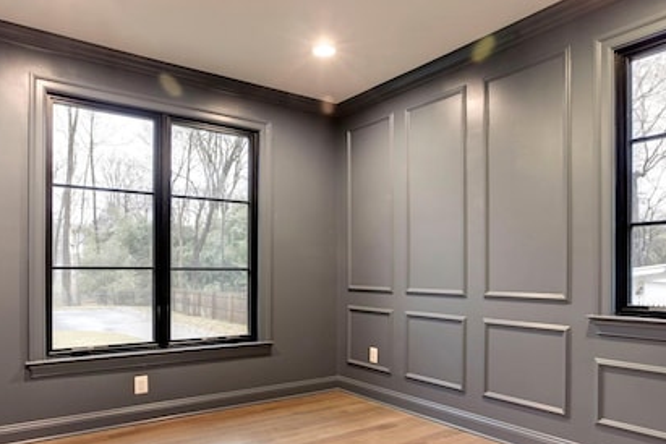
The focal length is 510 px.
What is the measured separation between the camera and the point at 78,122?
3.55m

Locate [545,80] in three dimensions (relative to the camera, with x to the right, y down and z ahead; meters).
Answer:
(1.27, -0.84, 3.16)

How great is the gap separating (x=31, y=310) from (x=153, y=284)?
0.81 meters

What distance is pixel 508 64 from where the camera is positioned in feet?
11.1

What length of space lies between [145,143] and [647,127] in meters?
3.22

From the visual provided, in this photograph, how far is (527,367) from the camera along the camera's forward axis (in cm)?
310

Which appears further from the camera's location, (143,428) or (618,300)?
(143,428)

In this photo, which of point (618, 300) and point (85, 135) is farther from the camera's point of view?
point (85, 135)

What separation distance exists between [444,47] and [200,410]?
3.17m

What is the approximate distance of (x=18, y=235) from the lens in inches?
126

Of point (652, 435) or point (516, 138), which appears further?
point (516, 138)

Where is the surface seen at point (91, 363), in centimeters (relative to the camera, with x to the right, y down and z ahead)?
(-164, 97, 337)

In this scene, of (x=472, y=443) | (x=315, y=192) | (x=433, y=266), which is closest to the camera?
(x=472, y=443)

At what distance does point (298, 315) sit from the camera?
4.43 metres

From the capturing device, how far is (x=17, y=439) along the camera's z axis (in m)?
3.05

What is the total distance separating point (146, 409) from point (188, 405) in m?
0.31

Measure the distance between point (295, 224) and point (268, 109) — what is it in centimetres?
100

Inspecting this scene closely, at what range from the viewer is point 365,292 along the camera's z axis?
4.40 m

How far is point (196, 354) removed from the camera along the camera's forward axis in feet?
12.6

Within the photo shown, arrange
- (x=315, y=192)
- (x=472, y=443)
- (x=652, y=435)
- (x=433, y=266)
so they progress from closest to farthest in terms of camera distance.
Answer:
1. (x=652, y=435)
2. (x=472, y=443)
3. (x=433, y=266)
4. (x=315, y=192)

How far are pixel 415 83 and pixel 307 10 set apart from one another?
1230 mm

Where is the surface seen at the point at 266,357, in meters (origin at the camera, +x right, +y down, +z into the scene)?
(-0.56, 1.14, 4.19)

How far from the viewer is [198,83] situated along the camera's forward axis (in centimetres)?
401
